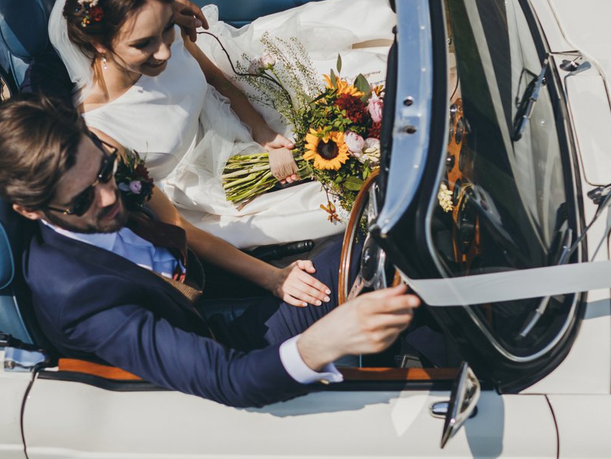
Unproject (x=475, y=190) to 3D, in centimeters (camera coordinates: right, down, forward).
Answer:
(35, -8, 211)

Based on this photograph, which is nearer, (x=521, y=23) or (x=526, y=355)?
(x=526, y=355)

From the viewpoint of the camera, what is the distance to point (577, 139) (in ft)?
8.27

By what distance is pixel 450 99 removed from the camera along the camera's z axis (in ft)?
6.64

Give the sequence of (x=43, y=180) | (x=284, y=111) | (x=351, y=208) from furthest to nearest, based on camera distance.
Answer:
(x=284, y=111) > (x=351, y=208) > (x=43, y=180)

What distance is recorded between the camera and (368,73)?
300 centimetres

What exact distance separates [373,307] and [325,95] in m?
0.83

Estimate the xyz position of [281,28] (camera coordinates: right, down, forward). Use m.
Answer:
(-0.08, -0.63, 3.18)

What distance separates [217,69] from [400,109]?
4.22 ft

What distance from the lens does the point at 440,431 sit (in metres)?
2.15

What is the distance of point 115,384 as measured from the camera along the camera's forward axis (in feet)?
7.22

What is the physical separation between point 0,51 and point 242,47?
79cm

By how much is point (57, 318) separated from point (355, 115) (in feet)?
3.00

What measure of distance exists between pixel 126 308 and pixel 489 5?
1171 mm

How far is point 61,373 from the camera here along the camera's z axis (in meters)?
2.19

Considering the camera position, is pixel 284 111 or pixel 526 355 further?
pixel 284 111

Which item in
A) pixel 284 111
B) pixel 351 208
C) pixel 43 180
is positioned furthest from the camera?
pixel 284 111

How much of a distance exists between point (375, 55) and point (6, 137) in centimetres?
137

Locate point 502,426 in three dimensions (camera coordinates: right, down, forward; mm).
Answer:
(412, 413, 2153)

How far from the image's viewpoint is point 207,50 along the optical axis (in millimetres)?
3138

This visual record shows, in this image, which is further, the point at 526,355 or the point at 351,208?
the point at 351,208

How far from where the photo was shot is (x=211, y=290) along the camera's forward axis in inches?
109

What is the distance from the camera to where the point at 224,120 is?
310 centimetres
